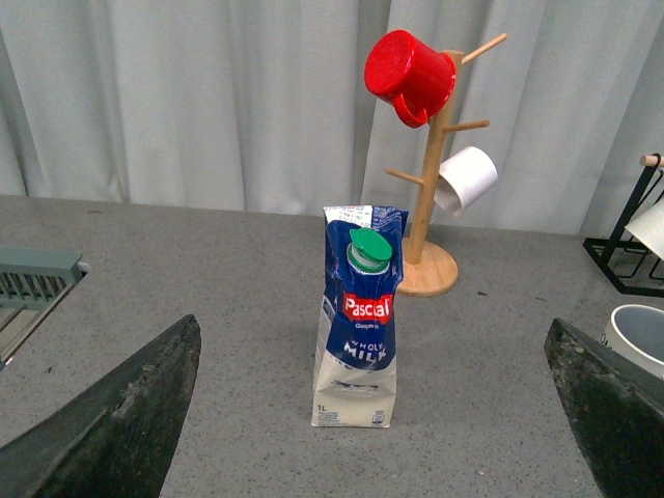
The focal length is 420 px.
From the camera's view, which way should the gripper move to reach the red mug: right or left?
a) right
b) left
a) right
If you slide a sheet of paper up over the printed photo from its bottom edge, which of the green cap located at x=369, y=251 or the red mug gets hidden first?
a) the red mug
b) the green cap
b) the green cap
